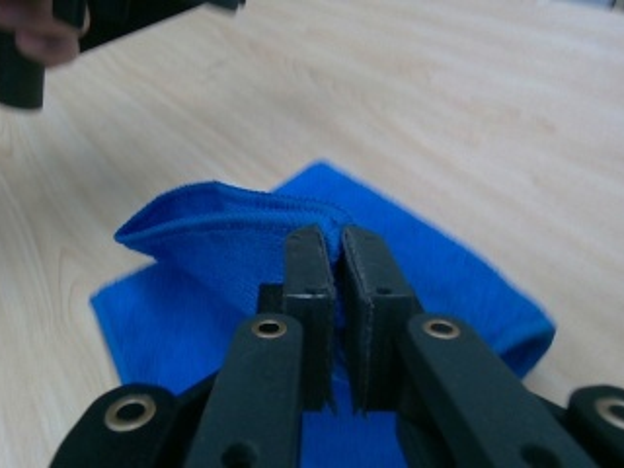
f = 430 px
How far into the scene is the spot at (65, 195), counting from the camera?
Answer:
The camera is 28 centimeters from the spot at (65, 195).
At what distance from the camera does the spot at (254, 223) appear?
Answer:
The depth is 12 centimeters.
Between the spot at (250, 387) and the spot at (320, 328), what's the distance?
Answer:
About 2 centimeters, straight-line.
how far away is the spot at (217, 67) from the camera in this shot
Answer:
About 39 centimeters from the camera.
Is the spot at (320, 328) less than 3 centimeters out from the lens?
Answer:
no
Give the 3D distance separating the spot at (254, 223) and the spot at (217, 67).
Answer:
Straight line: 32 centimeters.
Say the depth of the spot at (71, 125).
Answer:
About 34 centimeters from the camera.
